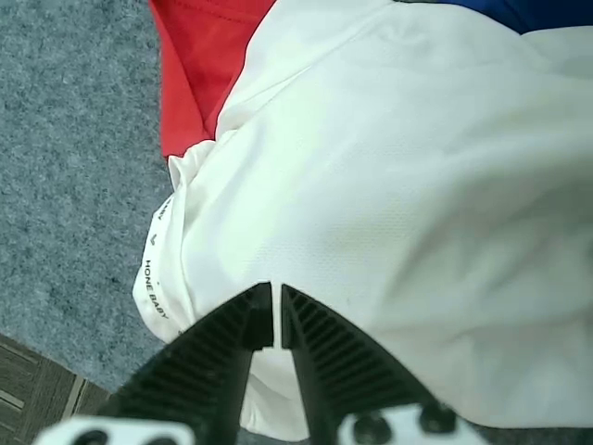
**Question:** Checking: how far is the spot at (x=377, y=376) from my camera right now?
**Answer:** It's 89mm away.

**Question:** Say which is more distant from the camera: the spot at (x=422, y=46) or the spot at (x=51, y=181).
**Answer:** The spot at (x=51, y=181) is further away.

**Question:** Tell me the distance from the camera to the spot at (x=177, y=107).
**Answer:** The spot at (x=177, y=107) sits about 227mm away.

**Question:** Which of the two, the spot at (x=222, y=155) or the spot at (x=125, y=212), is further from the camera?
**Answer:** The spot at (x=125, y=212), I'd say.

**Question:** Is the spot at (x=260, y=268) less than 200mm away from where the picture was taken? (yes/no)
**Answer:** Yes.

